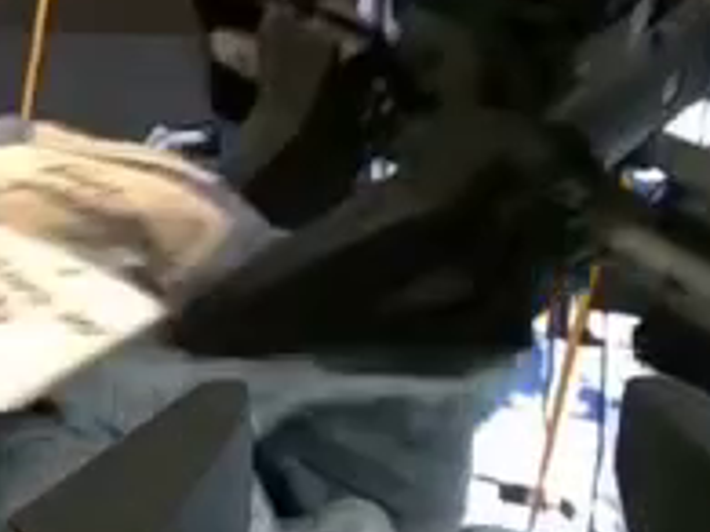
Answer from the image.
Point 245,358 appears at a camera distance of 24.1 cm.
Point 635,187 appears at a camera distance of 26.1 cm.
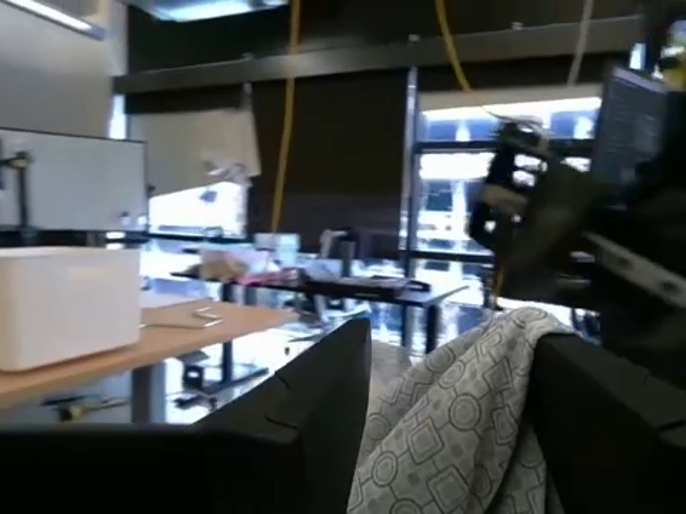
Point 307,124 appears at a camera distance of 368.8 cm.
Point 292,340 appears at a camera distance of 368.0 cm.
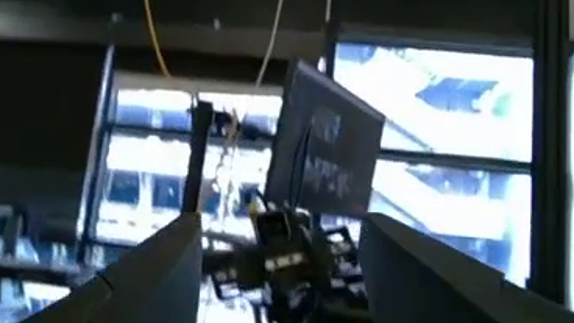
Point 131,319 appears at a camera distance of 6.0 cm.
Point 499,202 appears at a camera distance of 373.1 cm.
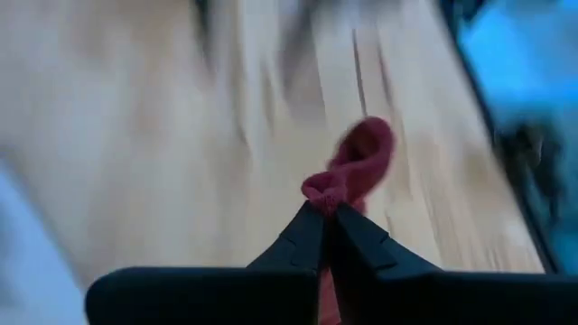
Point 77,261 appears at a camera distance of 23.9 cm.
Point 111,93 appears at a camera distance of 30.4 cm.
